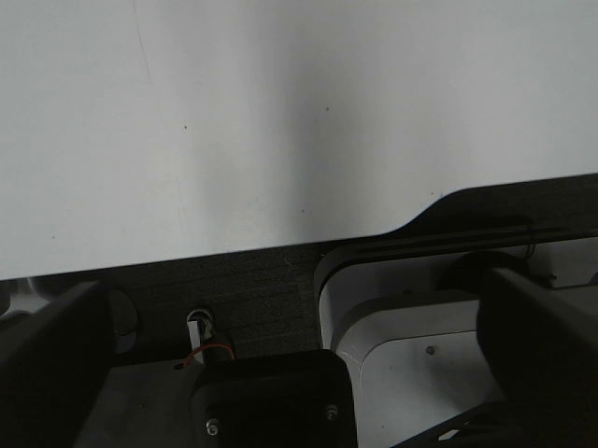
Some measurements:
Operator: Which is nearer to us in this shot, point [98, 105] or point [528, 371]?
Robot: point [528, 371]
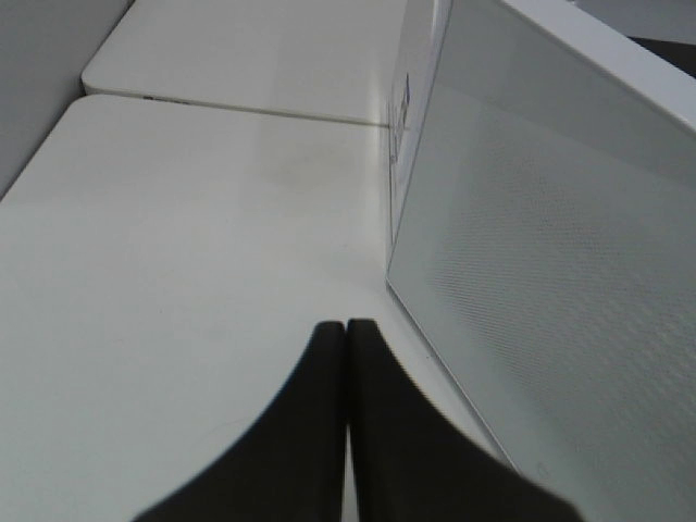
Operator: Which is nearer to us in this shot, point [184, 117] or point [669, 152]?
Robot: point [669, 152]
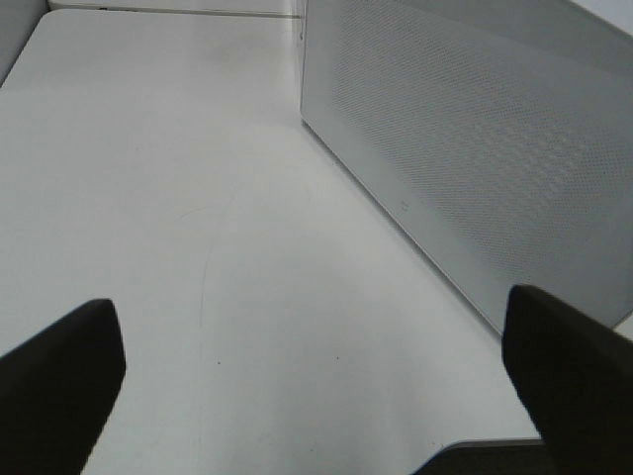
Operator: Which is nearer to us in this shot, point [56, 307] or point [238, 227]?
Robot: point [56, 307]
